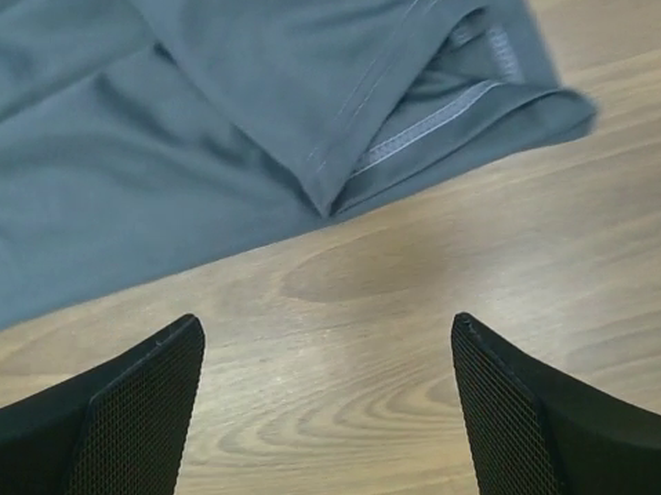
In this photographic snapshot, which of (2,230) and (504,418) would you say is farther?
(2,230)

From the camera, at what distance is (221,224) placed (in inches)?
10.07

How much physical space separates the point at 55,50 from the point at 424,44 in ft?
0.550

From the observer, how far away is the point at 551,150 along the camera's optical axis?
0.234 meters

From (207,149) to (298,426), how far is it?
14.1cm

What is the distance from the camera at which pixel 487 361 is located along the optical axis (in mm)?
113

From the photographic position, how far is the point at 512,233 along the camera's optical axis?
0.241 meters

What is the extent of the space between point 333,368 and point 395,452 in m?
0.052

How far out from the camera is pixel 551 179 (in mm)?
236

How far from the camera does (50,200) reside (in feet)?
0.865

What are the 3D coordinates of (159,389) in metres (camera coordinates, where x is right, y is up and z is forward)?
(-0.037, -0.031, 0.117)

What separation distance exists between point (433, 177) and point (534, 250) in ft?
0.184

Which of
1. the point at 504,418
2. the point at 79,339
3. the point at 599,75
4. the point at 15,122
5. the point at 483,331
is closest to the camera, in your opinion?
the point at 504,418

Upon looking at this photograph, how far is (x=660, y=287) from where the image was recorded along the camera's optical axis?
0.778ft

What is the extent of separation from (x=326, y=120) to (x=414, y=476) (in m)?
0.176

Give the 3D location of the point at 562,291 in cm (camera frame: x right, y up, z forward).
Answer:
(10.6, -2.0, 24.3)

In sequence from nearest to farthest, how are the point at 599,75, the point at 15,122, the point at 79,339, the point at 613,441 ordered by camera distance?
the point at 613,441 < the point at 599,75 < the point at 15,122 < the point at 79,339

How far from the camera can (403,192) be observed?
9.62 inches

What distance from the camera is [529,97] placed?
0.226 m

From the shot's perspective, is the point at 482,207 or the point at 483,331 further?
the point at 482,207

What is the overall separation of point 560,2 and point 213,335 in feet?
0.711

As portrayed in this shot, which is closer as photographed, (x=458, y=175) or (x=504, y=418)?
(x=504, y=418)

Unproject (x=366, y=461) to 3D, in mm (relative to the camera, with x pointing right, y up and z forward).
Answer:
(18, -106, 266)
